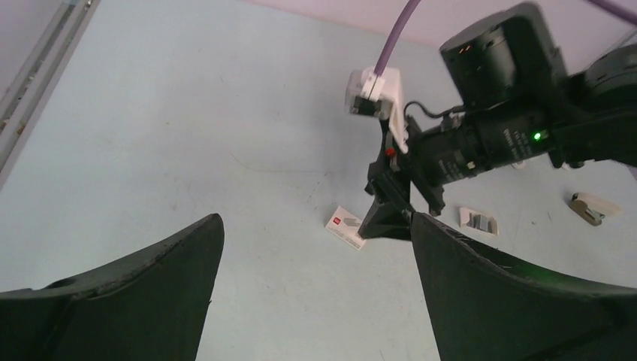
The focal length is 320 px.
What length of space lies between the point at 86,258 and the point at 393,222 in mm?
319

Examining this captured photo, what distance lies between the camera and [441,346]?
4.46 inches

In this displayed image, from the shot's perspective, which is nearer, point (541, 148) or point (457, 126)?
point (541, 148)

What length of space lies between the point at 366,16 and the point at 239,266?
1.916 feet

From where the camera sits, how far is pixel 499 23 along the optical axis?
0.22 meters

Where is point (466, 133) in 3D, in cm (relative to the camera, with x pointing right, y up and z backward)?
(12.6, 4.2, -27.8)

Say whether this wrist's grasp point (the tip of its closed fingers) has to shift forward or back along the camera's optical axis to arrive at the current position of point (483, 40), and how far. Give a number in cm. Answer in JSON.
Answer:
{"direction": "forward", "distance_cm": 8.0}

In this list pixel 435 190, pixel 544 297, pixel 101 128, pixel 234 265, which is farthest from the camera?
pixel 101 128

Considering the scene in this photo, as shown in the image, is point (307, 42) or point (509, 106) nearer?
point (509, 106)

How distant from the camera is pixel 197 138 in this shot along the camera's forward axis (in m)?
0.44

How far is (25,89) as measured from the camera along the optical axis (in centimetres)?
42.7

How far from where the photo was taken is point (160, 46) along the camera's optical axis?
1.678 ft

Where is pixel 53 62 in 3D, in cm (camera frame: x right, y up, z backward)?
(-38.0, 16.9, -45.6)

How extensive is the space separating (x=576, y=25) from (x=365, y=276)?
2.609 feet

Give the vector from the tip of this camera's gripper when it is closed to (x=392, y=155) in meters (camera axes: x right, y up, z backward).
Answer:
(0.067, 0.041, -0.142)

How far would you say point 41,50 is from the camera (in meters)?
0.47

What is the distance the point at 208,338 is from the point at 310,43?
0.53 meters

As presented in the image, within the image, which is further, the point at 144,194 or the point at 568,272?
the point at 568,272

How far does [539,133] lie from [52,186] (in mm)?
483

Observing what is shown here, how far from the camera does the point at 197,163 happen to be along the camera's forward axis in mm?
422

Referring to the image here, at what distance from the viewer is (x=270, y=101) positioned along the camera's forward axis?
0.52m

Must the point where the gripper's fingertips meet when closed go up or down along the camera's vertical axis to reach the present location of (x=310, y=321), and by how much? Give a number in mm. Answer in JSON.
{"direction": "down", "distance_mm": 139}

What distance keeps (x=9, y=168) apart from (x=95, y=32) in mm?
251

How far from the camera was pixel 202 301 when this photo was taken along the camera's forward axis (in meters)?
0.12

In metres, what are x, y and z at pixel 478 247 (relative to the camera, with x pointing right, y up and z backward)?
(0.049, -0.020, -0.100)

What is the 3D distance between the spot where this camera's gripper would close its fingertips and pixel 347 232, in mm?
274

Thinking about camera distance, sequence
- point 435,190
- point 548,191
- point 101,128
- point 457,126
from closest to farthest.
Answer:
point 457,126 → point 435,190 → point 101,128 → point 548,191
